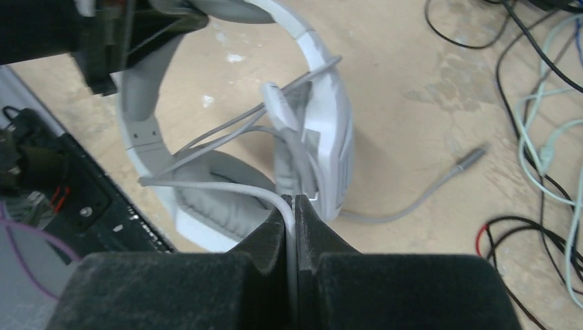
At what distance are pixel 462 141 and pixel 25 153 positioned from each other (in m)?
0.551

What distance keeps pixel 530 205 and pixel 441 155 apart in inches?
4.74

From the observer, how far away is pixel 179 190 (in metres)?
0.223

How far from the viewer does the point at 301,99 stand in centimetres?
20.9

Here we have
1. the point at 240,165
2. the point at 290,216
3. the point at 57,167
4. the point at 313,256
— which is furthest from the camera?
the point at 57,167

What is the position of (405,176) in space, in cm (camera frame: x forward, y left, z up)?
(38.0, -13.8, -0.8)

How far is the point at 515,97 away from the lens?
0.364 meters

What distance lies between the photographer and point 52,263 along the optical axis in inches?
17.03

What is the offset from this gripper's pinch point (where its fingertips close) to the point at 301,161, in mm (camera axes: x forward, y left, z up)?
(40, -4, 20)

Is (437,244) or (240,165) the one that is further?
(437,244)

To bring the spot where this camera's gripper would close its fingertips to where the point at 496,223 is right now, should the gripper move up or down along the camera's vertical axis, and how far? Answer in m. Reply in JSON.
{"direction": "down", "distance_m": 0.051}

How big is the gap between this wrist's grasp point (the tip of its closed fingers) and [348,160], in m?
0.096

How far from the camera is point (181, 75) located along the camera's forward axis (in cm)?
42.3

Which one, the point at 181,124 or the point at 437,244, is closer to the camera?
the point at 437,244

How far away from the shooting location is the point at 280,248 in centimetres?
8.2

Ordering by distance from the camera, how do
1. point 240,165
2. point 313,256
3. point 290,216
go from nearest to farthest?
point 313,256, point 290,216, point 240,165

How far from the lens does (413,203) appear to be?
1.238ft

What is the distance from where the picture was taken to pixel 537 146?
0.359 meters

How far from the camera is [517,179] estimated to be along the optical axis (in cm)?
36.2

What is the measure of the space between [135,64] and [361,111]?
0.266 meters

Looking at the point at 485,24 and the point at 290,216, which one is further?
the point at 485,24

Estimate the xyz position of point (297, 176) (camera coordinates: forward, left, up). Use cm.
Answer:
(19.6, 0.0, -0.4)

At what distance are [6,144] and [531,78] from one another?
624mm

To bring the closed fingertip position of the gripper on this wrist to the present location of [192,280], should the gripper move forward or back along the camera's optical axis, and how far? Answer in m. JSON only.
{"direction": "back", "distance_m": 0.117}

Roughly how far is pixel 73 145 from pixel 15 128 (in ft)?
0.298

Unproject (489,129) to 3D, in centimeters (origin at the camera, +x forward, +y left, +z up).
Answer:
(36.8, -23.9, 5.0)
